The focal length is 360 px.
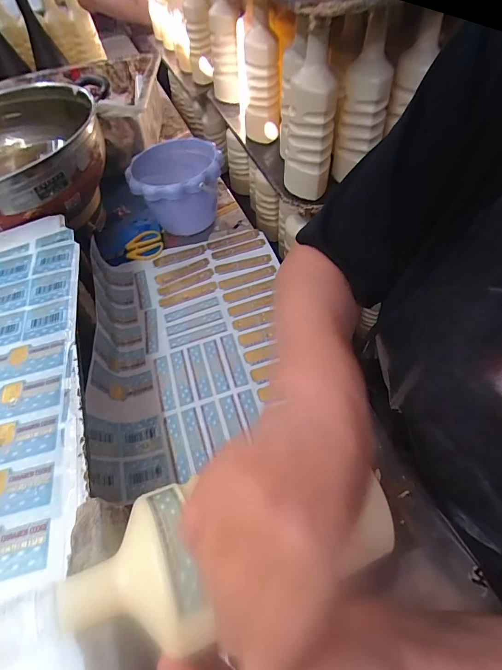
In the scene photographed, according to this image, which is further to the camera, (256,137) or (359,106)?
(256,137)

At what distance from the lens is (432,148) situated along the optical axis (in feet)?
0.795

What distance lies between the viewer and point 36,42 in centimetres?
96.3

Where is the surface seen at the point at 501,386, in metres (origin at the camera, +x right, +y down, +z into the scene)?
(0.158, 0.032, 0.229)

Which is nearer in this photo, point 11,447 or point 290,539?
point 290,539

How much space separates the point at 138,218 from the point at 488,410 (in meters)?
0.640

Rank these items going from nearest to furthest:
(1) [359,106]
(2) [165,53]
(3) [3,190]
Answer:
(3) [3,190] < (1) [359,106] < (2) [165,53]

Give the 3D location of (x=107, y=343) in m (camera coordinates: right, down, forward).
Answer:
(-0.189, 0.011, 0.476)

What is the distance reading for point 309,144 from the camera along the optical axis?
1.812 ft

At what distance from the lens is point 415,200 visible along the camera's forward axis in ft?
0.851

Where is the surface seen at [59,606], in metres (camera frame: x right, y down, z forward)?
(-0.110, 0.156, 0.208)

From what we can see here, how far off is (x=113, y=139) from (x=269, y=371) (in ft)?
1.855

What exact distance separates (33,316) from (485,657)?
462 millimetres

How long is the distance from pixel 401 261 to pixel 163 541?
26.0 centimetres

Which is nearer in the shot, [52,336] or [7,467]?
[7,467]

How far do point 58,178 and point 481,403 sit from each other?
53.7 centimetres

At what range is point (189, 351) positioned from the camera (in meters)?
0.499

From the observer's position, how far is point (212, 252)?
614 millimetres

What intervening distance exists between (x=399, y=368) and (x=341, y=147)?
0.466 metres

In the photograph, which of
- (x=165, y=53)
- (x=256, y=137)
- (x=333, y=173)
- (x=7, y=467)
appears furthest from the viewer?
(x=165, y=53)

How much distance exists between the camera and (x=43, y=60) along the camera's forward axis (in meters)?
1.044

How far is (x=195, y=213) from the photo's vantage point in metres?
0.614

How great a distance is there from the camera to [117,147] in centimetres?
71.7
